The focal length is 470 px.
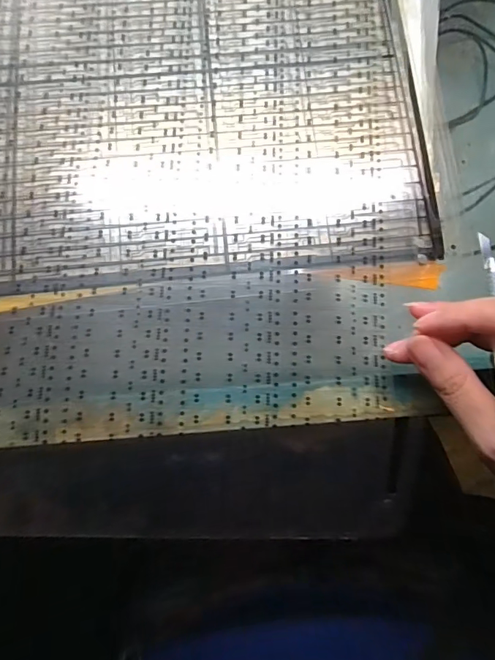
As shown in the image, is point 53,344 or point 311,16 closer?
point 53,344

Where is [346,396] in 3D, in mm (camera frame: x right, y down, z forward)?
(54, 35, 264)

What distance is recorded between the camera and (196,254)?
26.9 cm

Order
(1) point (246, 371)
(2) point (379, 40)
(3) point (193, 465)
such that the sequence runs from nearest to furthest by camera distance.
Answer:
1. (1) point (246, 371)
2. (2) point (379, 40)
3. (3) point (193, 465)

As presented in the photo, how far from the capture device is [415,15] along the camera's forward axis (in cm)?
29.3

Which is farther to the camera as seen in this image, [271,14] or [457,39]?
[457,39]

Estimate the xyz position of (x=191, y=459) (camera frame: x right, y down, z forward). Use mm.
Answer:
(-51, 118, 457)

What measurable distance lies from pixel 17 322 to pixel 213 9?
23.6 centimetres

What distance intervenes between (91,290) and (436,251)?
20.1 centimetres

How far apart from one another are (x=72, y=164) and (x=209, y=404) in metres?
0.163

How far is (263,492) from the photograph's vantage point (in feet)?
1.499

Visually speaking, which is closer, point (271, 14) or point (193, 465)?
point (271, 14)

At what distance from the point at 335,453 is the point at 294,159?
11.05 inches

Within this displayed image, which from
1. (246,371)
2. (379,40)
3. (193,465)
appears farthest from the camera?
(193,465)

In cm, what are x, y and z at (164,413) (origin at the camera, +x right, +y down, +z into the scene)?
(-4.4, 4.3, 26.0)

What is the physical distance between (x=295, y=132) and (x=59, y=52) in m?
0.161

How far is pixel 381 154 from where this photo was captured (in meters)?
0.277

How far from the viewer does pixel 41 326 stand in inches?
10.46

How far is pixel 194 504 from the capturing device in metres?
0.451

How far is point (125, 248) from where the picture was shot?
27.0 centimetres

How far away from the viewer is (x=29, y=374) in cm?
26.1

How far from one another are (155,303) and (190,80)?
14.5cm

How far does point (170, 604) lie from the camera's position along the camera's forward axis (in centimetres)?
45.7
